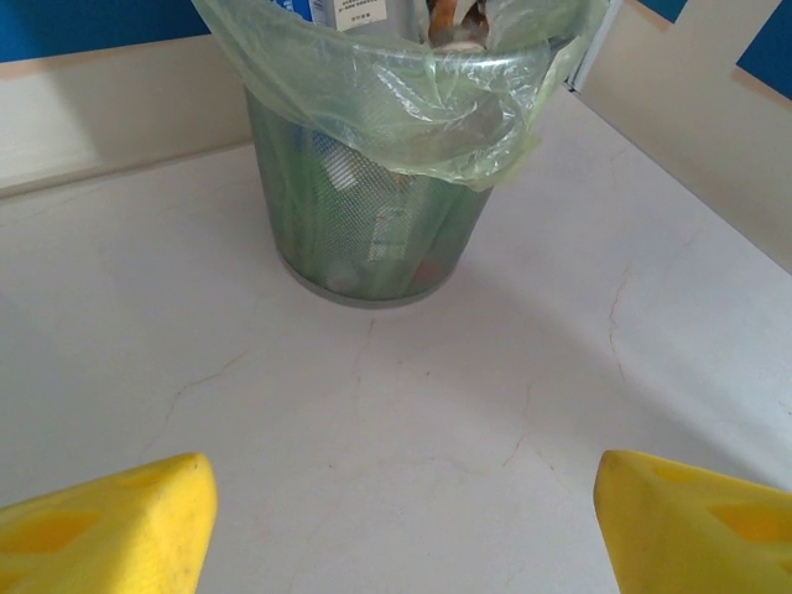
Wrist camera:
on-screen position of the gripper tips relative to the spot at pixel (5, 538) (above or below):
above
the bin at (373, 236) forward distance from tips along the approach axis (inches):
12.2
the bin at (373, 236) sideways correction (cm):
2.3 left
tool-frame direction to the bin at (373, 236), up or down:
down
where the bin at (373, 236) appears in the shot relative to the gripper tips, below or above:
above
